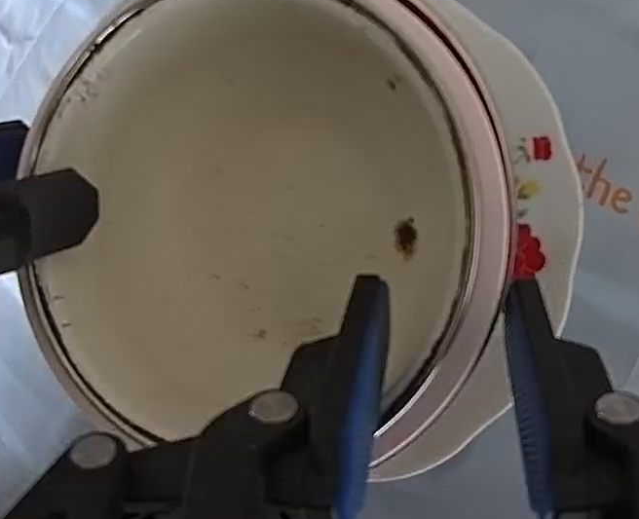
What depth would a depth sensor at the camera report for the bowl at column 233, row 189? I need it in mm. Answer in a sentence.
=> Relative to the camera, the bowl at column 233, row 189 sits at a depth of 163 mm.
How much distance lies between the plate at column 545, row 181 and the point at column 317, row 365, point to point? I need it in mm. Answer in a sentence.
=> Taking depth into account, the plate at column 545, row 181 and the point at column 317, row 365 are 111 mm apart.
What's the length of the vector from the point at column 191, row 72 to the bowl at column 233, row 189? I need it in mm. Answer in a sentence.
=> The direct distance between the point at column 191, row 72 and the bowl at column 233, row 189 works out to 34 mm.
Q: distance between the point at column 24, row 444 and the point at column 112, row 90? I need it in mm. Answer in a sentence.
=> The distance separating the point at column 24, row 444 and the point at column 112, row 90 is roughly 218 mm.
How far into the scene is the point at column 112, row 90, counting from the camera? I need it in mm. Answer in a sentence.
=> In camera coordinates, the point at column 112, row 90 has a depth of 141 mm.
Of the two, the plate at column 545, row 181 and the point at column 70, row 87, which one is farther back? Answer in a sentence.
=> Comparing the point at column 70, row 87 and the plate at column 545, row 181, the more distant object is the plate at column 545, row 181.
